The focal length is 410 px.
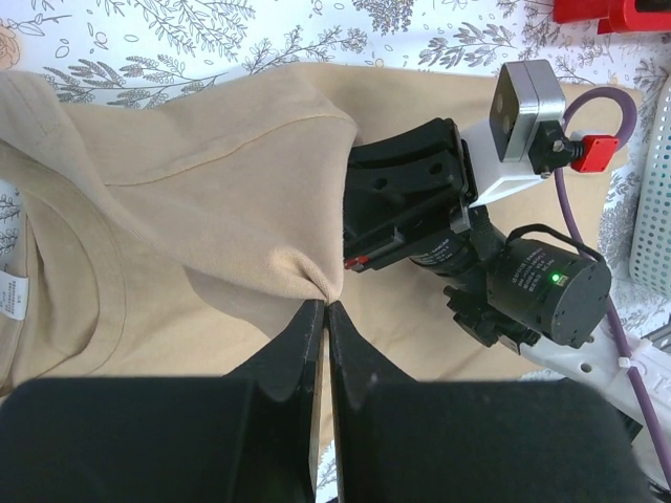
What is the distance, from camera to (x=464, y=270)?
29.3 centimetres

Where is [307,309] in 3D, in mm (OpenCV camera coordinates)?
(-6, 16, 125)

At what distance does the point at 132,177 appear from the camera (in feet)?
0.768

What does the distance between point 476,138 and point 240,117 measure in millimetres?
147

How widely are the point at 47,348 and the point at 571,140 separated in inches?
13.56

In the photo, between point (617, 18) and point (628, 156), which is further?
point (628, 156)

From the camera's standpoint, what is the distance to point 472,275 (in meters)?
0.297

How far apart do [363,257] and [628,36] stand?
0.422 m

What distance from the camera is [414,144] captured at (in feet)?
0.801

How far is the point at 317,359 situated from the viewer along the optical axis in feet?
0.285

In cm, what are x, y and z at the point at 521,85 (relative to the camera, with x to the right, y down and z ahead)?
(9.8, -8.5, 20.5)

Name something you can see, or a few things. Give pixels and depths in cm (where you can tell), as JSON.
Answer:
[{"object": "tan t-shirt", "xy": [211, 178]}, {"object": "ribbed neckline", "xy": [93, 292], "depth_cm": 28.3}]

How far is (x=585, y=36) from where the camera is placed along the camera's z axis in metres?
0.413

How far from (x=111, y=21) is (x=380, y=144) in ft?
0.582

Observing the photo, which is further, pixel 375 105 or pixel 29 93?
pixel 375 105

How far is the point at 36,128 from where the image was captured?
0.699 feet

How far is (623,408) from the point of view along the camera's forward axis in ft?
0.947

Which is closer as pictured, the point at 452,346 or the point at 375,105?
the point at 375,105
